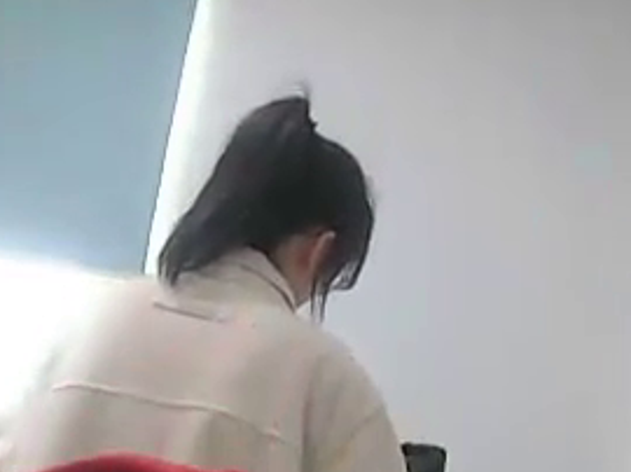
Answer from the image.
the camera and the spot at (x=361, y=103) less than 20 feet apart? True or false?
True.
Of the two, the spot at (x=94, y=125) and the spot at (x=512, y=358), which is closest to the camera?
The spot at (x=512, y=358).
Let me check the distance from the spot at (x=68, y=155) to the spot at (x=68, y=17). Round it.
1 foot.
